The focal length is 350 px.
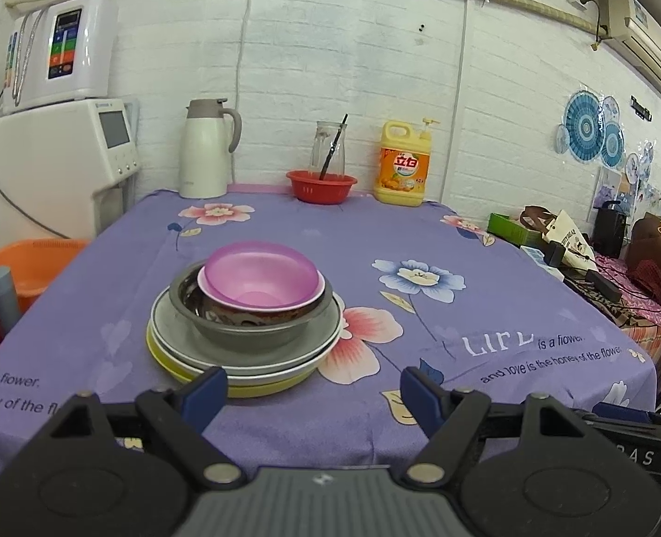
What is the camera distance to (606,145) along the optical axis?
114.8cm

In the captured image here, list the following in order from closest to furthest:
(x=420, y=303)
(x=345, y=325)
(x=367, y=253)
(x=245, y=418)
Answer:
(x=245, y=418)
(x=345, y=325)
(x=420, y=303)
(x=367, y=253)

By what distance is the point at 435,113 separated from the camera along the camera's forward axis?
0.993 metres

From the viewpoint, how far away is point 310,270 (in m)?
0.327

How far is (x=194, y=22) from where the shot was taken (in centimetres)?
74.4

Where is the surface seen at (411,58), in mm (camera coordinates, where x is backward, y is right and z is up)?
(-907, 249, 647)

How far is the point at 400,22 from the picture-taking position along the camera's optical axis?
85.0 cm

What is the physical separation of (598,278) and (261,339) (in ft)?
3.311

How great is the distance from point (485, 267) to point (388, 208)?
0.372 m

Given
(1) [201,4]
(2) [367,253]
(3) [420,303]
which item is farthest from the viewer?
(1) [201,4]

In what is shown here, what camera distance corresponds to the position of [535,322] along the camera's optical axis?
42.0cm

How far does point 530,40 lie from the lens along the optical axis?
2.995ft

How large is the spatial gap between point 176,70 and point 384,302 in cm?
86.5

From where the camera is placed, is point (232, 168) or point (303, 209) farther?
point (232, 168)

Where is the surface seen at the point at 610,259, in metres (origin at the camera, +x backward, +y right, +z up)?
(-1.189, 1.262, 0.062)

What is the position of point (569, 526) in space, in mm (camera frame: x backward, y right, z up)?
(-35, 40, -42)

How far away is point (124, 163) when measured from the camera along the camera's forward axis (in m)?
0.745

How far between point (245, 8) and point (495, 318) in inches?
38.82

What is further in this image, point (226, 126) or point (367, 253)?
point (226, 126)

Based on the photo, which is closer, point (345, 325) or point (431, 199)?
point (345, 325)

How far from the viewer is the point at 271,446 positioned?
22.0cm

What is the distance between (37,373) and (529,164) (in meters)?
1.453

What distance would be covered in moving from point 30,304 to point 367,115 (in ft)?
3.212
